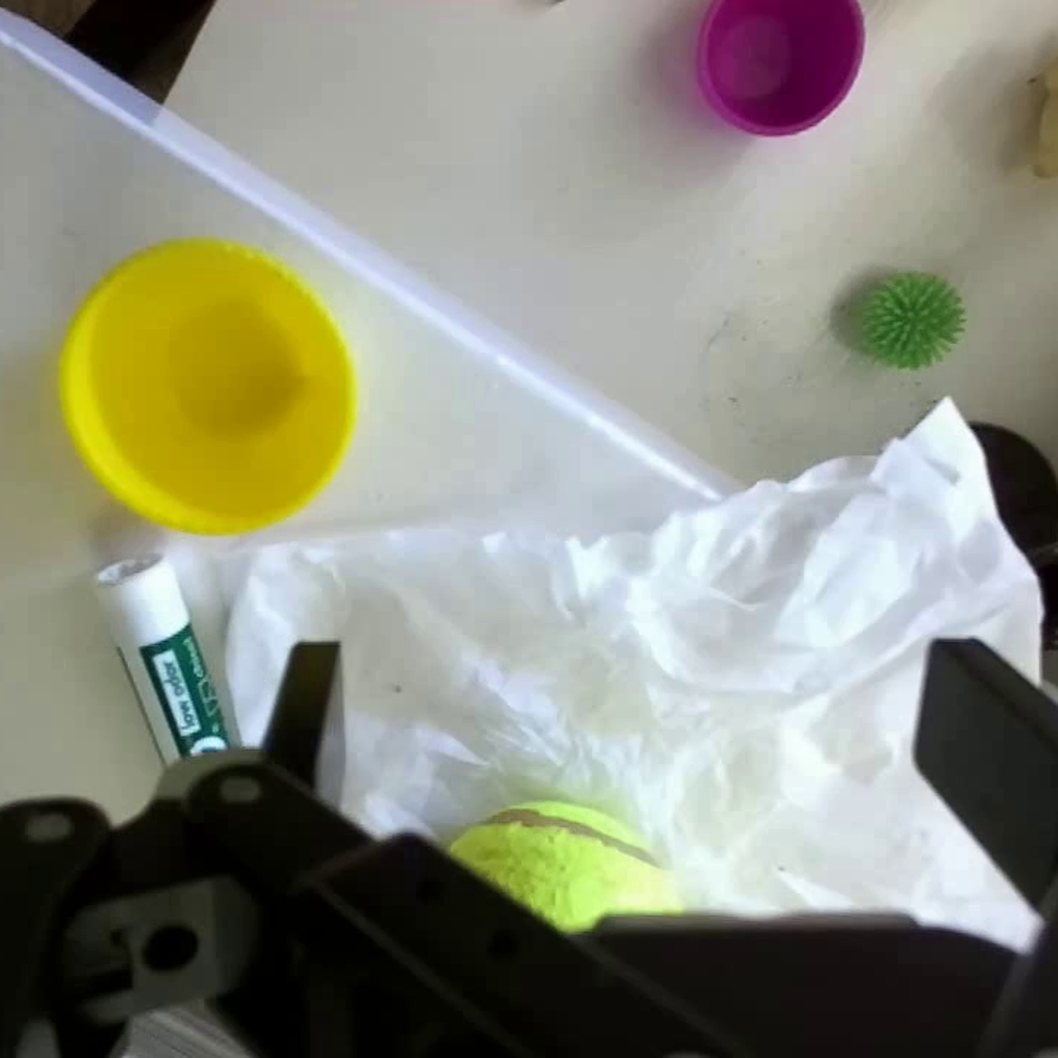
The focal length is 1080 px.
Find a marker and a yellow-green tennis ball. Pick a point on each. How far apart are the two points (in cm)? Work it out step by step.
Marker: at (166, 663), depth: about 25.5 cm
Yellow-green tennis ball: at (567, 867), depth: about 24.6 cm
Gap in the image plane: about 10.4 cm
Depth gap = 25.5 - 24.6 = 0.9 cm
Straight-line distance = sqrt(gap in the image plane^2 + depth gap^2) = sqrt(10.4^2 + 0.9^2) = 10.4 cm
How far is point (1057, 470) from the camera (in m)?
0.476
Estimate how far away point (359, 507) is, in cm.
25.8
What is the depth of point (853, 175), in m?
0.434
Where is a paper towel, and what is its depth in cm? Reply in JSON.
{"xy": [736, 603], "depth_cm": 26.4}
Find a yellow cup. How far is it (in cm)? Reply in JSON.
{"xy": [207, 385], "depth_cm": 24.5}
